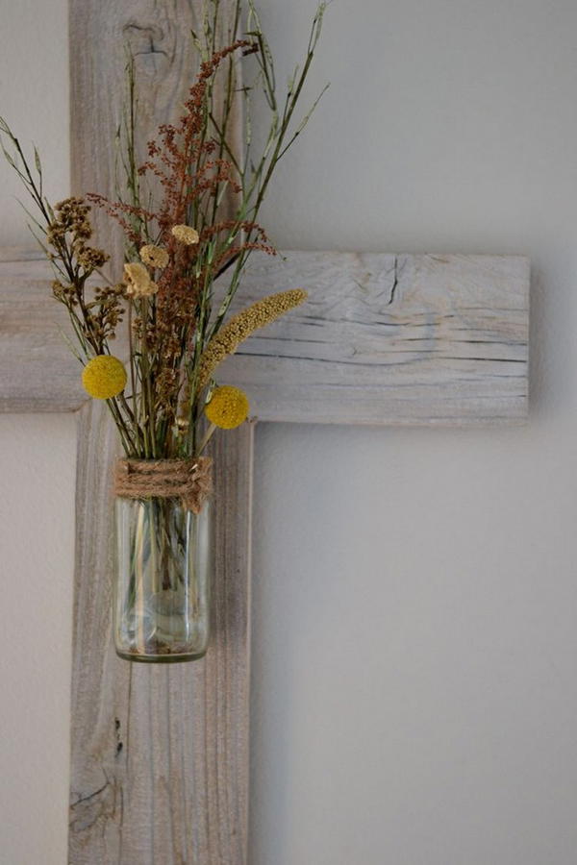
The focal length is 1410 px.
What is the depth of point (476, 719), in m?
0.875
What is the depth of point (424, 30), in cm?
87.9
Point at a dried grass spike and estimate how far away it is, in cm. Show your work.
Position in the image: (245, 329)
Edges: (198, 376), (301, 288)
Span in pixels = sqrt((301 - 198)**2 + (376 - 288)**2) = 135 px
Physical span ~ 7.4 cm
Distance = focal length * physical span / span in pixels = 1410 * 7.4 / 135 = 77.3 cm
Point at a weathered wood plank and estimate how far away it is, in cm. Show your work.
Position in the image: (388, 338)
Edges: (221, 367), (527, 335)
Span in pixels = sqrt((527 - 221)**2 + (367 - 335)**2) = 308 px
Physical span ~ 18.5 cm
Distance = focal length * physical span / span in pixels = 1410 * 18.5 / 308 = 84.7 cm
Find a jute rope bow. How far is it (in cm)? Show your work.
Position in the image: (165, 480)
Edges: (114, 477), (212, 482)
Span in pixels = sqrt((212 - 114)**2 + (482 - 477)**2) = 98 px
Physical span ~ 5.4 cm
Distance = focal length * physical span / span in pixels = 1410 * 5.4 / 98 = 77.7 cm
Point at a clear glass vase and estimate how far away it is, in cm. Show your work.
Position in the image: (162, 580)
Edges: (162, 499), (162, 662)
Span in pixels = 662 - 499 = 163 px
Physical span ~ 9.1 cm
Distance = focal length * physical span / span in pixels = 1410 * 9.1 / 163 = 78.7 cm
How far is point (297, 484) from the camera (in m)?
0.878
